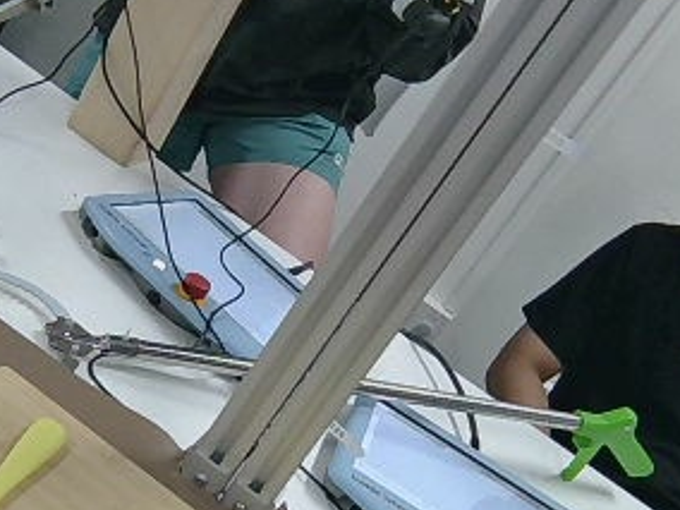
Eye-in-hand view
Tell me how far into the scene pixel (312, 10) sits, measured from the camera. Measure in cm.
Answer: 161.4 cm
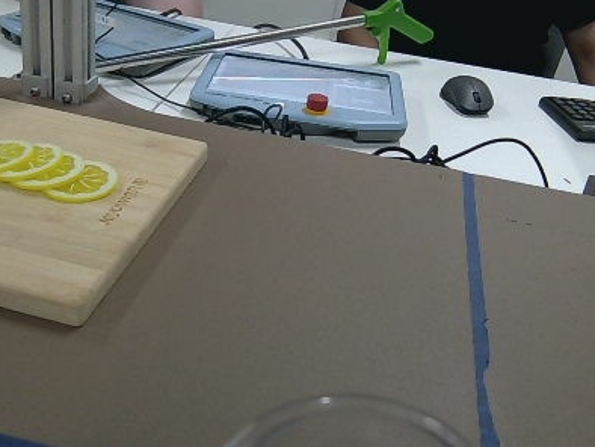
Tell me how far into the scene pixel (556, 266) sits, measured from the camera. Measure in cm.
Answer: 54.4 cm
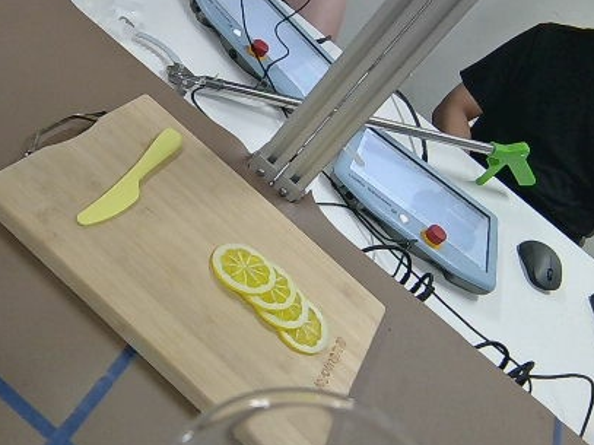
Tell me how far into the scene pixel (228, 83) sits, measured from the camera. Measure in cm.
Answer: 97.9 cm
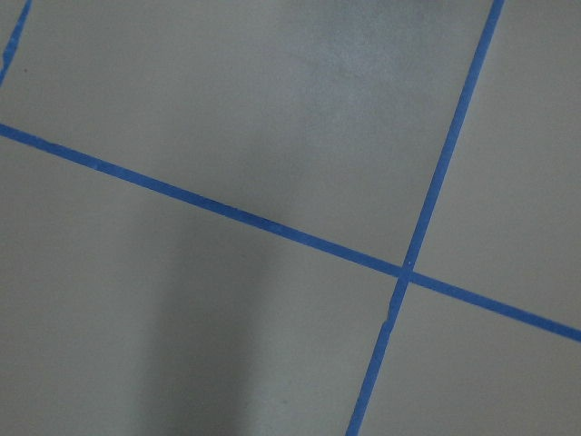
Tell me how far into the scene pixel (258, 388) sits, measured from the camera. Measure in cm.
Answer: 36.4 cm
